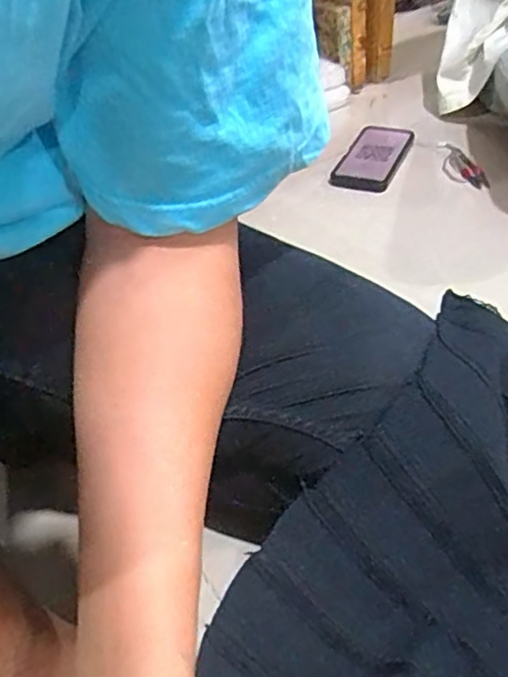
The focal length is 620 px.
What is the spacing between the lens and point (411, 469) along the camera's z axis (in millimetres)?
364

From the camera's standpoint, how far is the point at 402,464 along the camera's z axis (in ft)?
1.192

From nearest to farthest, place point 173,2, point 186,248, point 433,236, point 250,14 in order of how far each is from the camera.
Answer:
point 173,2, point 250,14, point 186,248, point 433,236

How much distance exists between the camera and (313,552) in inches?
14.58

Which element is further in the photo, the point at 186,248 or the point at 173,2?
the point at 186,248

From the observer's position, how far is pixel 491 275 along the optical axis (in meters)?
0.998

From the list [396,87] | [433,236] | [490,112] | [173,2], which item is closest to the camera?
[173,2]

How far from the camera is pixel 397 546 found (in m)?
0.381

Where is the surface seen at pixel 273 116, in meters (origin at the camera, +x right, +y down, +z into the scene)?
(0.010, -0.110, 0.312)

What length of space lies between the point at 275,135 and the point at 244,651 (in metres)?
0.286

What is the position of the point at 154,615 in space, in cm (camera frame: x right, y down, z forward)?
(-4.7, 13.0, 29.4)

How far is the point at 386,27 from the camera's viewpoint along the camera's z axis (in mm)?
985

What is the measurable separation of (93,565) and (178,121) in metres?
0.217

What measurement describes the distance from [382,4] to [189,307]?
32.73 inches

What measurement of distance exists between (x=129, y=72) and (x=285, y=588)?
28.8 centimetres

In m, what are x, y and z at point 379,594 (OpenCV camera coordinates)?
(0.080, 0.163, 0.389)

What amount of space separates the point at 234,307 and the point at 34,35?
177 millimetres

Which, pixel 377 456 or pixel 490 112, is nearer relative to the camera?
pixel 377 456

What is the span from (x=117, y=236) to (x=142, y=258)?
2.5cm

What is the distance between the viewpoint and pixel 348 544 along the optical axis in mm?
374

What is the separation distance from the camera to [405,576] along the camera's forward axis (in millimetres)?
391

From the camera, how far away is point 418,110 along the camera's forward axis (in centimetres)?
99.6

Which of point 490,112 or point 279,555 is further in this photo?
point 490,112
